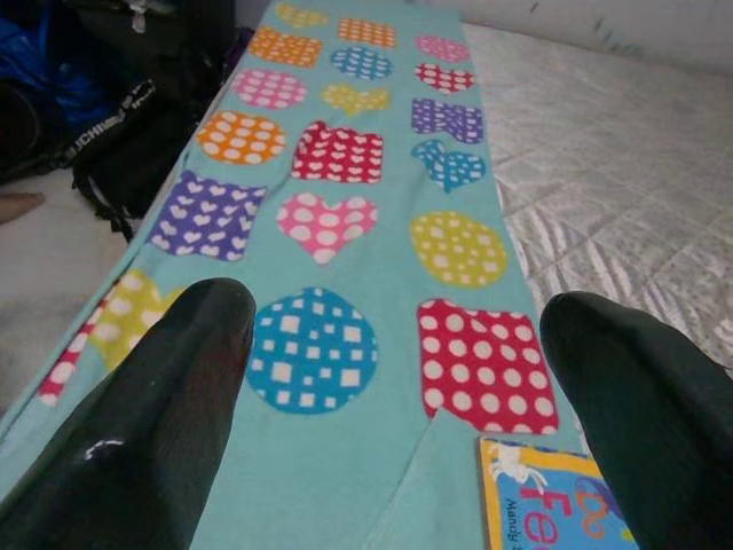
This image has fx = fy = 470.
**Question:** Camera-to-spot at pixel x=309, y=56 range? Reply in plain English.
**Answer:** I'd say 36.4 in.

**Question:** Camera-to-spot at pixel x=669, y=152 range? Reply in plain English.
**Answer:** I'd say 37.1 in.

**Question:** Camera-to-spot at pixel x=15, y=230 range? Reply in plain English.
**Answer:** I'd say 40.0 in.

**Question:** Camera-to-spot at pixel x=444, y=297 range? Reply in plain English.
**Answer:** I'd say 21.4 in.

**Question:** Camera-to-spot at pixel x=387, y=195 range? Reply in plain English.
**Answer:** I'd say 25.9 in.

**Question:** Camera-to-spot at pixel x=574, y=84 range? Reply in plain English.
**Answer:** I'd say 44.2 in.

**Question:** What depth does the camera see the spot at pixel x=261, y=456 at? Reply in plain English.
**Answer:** Around 15.2 in.

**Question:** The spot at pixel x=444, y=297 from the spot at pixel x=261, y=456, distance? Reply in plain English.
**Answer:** approx 10.6 in

